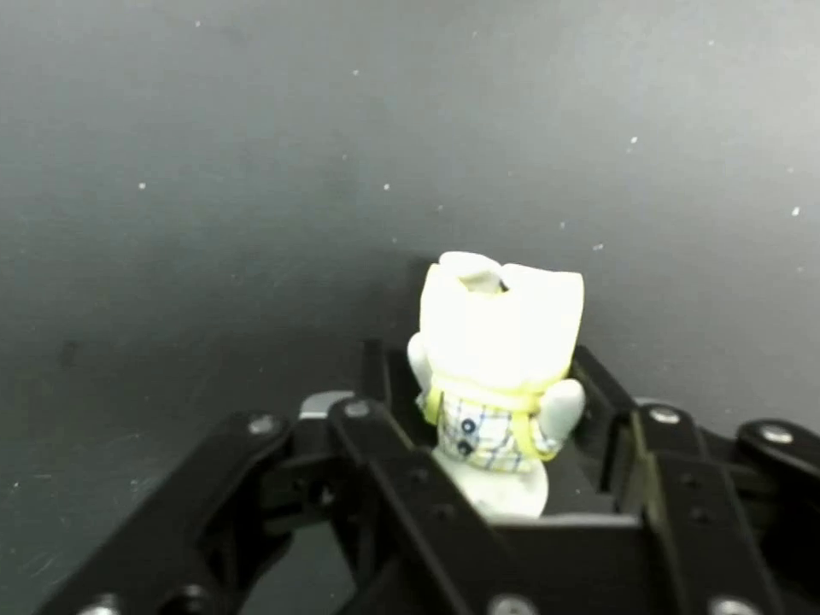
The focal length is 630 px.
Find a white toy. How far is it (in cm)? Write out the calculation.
Location: (494, 342)
Edge pixels: (421, 387), (582, 387)
Apparent size = 582 − 421 = 161 px
True size ≈ 4.3 cm
Depth = focal length × true size / apparent size = 630 × 4.3 / 161 = 16.8 cm
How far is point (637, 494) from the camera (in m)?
0.108
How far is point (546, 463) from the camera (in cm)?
19.1
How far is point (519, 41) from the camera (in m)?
0.161
